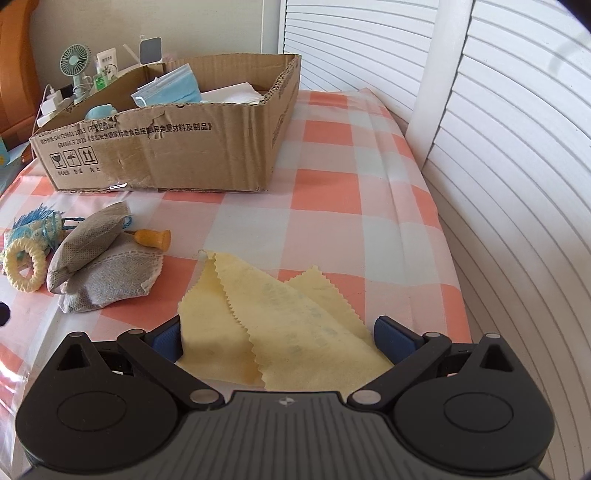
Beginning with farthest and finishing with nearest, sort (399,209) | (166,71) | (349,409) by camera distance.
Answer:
(166,71)
(399,209)
(349,409)

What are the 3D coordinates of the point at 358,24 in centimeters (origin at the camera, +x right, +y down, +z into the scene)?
(13.9, -43.5, 37.6)

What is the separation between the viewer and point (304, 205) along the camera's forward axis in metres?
0.211

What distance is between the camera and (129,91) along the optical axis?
1.018ft

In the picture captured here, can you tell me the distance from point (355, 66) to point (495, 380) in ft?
1.865

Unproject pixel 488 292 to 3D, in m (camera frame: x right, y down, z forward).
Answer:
(0.232, 0.045, 0.250)

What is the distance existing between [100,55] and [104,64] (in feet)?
0.099

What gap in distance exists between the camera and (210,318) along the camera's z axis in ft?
0.405

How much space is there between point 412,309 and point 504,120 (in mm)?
211

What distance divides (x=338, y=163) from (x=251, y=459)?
0.251 metres

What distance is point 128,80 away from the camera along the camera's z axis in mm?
299

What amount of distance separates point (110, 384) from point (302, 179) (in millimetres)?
211

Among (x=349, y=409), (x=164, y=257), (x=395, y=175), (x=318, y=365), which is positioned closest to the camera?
(x=349, y=409)

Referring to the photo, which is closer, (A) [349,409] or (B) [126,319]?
(A) [349,409]

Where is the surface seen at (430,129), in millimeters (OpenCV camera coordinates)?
(178, -153, 280)

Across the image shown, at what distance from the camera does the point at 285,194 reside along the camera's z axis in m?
0.219

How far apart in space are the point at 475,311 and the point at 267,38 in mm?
1003

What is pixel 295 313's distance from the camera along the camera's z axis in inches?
4.99

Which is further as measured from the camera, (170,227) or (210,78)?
(210,78)

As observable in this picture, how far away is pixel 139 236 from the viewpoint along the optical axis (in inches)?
6.06

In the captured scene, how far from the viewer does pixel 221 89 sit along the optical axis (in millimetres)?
332

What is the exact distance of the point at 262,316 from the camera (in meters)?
0.126

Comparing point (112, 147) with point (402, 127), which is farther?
point (402, 127)
